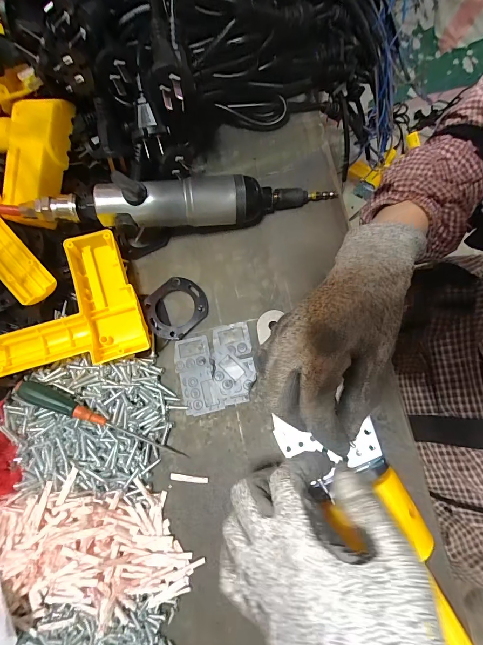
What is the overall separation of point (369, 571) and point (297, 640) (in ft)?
0.155

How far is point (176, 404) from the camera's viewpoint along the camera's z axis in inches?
11.21

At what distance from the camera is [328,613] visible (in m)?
0.142

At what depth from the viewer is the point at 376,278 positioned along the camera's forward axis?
0.220m

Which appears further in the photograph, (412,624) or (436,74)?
(436,74)

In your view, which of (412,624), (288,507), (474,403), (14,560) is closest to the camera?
(412,624)

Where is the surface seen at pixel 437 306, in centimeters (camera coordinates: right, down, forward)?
(24.5, -2.0, 41.3)

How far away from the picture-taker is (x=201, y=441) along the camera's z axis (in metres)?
0.277

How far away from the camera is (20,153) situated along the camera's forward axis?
28.5 cm

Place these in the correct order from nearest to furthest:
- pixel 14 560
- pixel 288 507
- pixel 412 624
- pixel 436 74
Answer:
pixel 412 624, pixel 288 507, pixel 14 560, pixel 436 74

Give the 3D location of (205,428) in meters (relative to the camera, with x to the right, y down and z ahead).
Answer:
(-0.031, 0.092, 0.278)

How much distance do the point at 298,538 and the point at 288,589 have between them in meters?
0.023

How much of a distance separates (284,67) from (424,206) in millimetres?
187

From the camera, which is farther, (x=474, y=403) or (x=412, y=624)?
(x=474, y=403)

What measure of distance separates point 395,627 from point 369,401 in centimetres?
11.2

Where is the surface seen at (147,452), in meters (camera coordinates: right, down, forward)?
(-0.082, 0.113, 0.276)

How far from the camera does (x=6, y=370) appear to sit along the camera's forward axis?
257 millimetres

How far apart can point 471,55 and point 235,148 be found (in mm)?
1344

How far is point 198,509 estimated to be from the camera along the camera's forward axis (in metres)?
0.263

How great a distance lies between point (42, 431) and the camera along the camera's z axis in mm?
266

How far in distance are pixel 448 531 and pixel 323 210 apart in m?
0.385

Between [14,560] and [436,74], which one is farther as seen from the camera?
[436,74]

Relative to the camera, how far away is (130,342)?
0.285 meters
